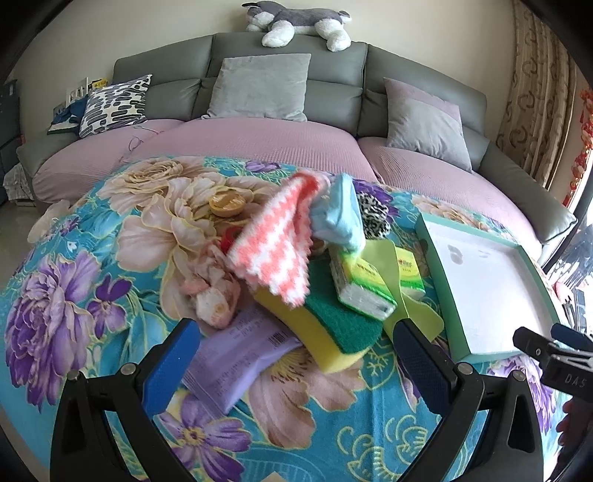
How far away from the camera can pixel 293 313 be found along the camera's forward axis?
0.163 m

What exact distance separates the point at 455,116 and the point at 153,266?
1184 millimetres

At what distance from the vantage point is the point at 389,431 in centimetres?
12.9

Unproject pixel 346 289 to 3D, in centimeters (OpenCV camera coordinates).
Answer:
(3.7, 2.5, 16.1)

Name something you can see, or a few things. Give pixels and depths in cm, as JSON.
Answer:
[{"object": "sponge", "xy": [334, 334], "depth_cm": 14.3}]

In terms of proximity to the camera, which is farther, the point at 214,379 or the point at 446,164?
the point at 446,164

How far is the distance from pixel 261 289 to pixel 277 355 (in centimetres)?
5.2

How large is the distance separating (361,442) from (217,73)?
133.3 centimetres

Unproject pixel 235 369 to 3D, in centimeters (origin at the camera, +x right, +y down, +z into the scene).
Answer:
(-4.2, 7.9, 14.0)

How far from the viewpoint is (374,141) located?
81.2 centimetres

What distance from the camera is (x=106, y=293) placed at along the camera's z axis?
0.178 meters

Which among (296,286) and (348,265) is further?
(348,265)

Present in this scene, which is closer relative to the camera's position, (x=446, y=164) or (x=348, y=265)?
(x=348, y=265)

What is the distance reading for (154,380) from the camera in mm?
58

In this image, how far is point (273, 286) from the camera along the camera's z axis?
14.4cm

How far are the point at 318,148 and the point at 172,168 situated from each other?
0.362 meters

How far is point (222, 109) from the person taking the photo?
706 mm

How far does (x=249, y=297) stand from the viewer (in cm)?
20.3
